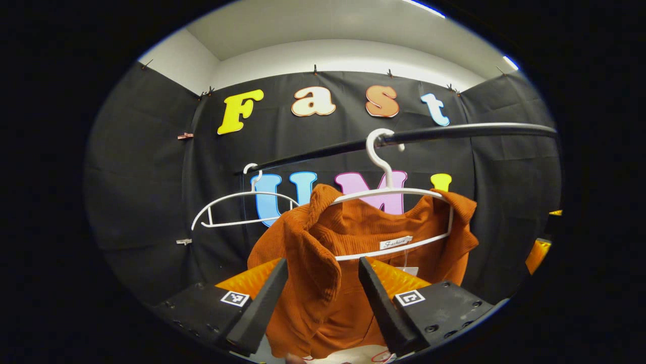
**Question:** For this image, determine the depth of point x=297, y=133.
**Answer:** Around 78.0 centimeters.

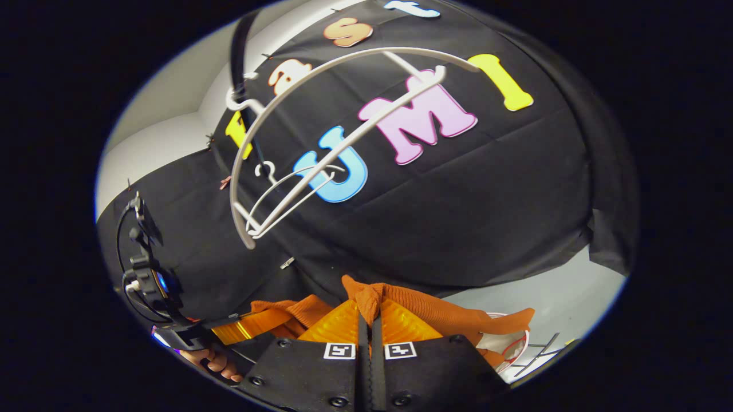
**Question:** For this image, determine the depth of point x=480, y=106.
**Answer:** Around 43.5 centimeters.

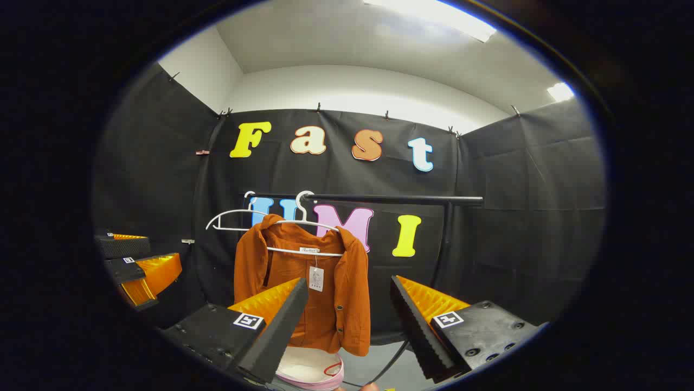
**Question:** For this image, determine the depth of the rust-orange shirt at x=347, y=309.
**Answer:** Around 43.5 centimeters.

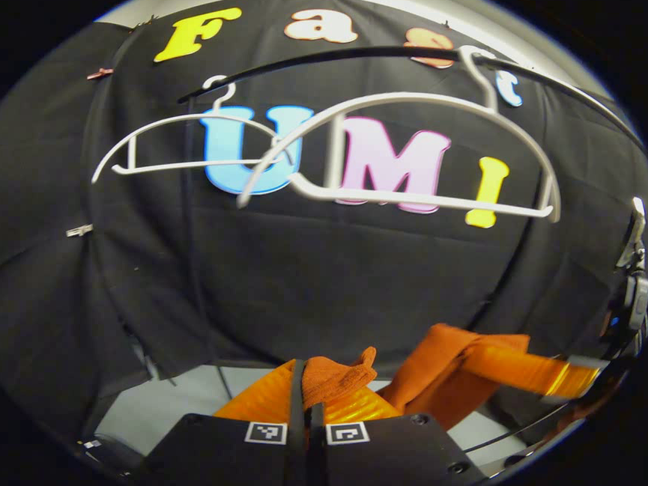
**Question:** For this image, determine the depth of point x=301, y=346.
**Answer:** Around 89.3 centimeters.

